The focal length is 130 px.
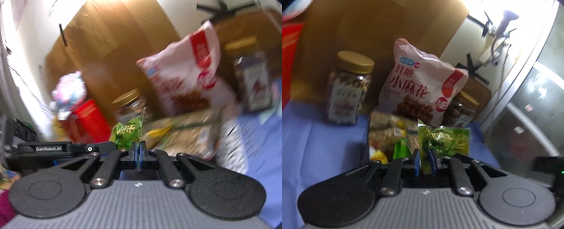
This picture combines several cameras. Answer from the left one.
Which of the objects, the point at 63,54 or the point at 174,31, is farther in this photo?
the point at 63,54

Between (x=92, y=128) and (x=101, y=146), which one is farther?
(x=92, y=128)

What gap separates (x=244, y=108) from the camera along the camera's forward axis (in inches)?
9.54

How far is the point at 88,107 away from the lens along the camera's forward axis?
485 millimetres

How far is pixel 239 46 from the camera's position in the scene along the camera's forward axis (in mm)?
190

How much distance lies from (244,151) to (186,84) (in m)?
0.200

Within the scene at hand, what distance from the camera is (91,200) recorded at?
0.141 ft

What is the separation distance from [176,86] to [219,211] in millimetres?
306

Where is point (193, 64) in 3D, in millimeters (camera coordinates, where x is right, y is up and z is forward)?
(134, 116, 276)

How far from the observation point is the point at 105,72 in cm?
46.2

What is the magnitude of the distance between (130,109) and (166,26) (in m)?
0.269

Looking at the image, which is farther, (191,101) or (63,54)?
(63,54)

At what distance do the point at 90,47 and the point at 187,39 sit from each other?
341 mm

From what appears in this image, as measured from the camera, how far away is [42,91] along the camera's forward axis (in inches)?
27.87

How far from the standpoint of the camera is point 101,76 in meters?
0.480

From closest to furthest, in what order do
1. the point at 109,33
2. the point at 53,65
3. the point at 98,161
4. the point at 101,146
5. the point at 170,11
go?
the point at 98,161, the point at 101,146, the point at 170,11, the point at 109,33, the point at 53,65

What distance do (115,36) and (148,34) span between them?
0.357ft

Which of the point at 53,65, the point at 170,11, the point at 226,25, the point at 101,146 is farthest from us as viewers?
the point at 53,65

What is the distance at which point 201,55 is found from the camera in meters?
0.261

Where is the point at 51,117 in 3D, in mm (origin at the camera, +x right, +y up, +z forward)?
(-602, -27, 787)

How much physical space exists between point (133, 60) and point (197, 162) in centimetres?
38.3

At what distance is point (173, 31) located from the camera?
31.1 centimetres

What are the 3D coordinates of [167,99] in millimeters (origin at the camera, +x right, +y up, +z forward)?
(83, 39, 352)
